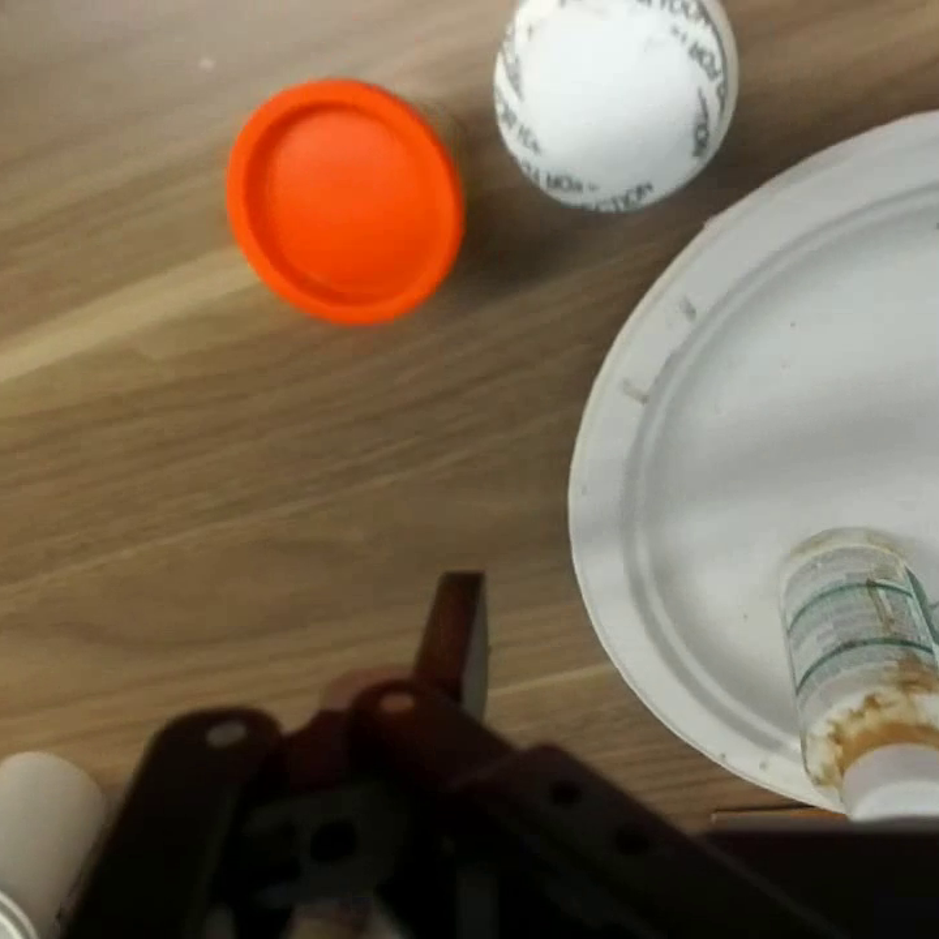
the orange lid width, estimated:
5.1 centimeters
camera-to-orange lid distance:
20.4 centimeters
